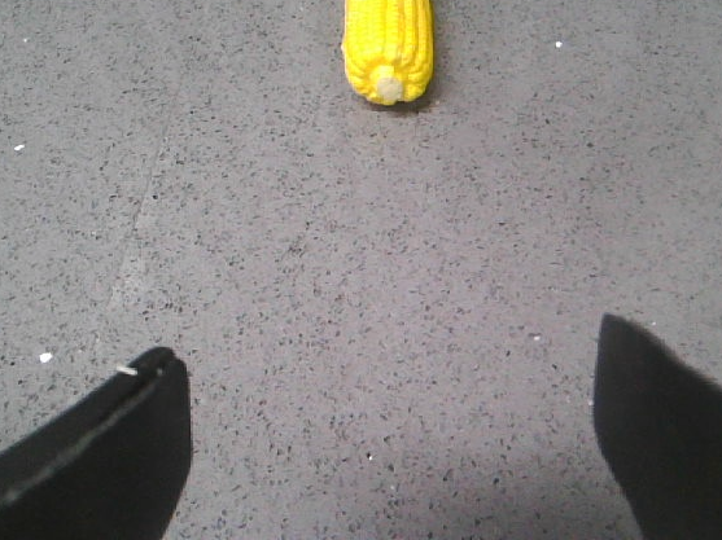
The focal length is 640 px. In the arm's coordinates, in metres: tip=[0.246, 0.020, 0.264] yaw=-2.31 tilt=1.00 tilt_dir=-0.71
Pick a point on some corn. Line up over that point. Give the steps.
Corn: pixel (389, 16)
Where the gripper would land: below the picture
Gap right in the picture ≈ -0.005 m
Gap up in the picture ≈ 0.249 m
Picture right, in the arm's axes = (cos(yaw), sin(yaw)) = (cos(-2.31), sin(-2.31)) = (-0.674, -0.739)
Picture up, in the arm's axes = (-sin(yaw), cos(yaw)) = (0.739, -0.674)
Move = gap right × picture right + gap up × picture up = -0.005 × (-0.674, -0.739) + 0.249 × (0.739, -0.674) = (0.187, -0.164) m
Target = tip + move = (0.246, 0.020) + (0.187, -0.164) = (0.433, -0.144) m
Length of the move = √(0.187² + (-0.164)²) = 0.249 m
Lined up before the move (within 0.02 m)? 0.249 ≥ 0.02, so no
